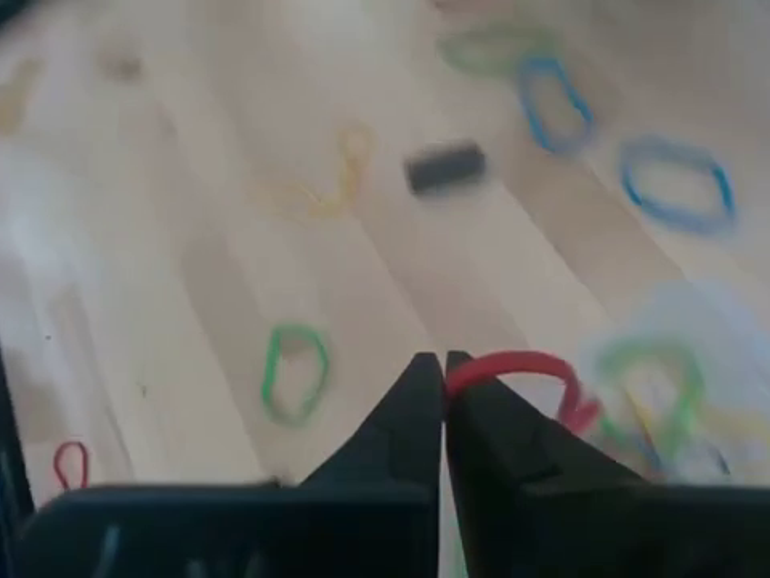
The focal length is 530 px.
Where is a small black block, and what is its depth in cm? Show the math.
Pixel: (451, 166)
Edges: (407, 179), (484, 155)
Span in the image = √((484 − 407)² + (179 − 155)²) = 81 px
Actual span ≈ 5.3 cm
Distance = focal length × actual span ÷ span in the image = 530 × 5.3 ÷ 81 = 34.7 cm
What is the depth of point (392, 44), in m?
0.399
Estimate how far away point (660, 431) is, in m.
0.277
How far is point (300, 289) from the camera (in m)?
0.370
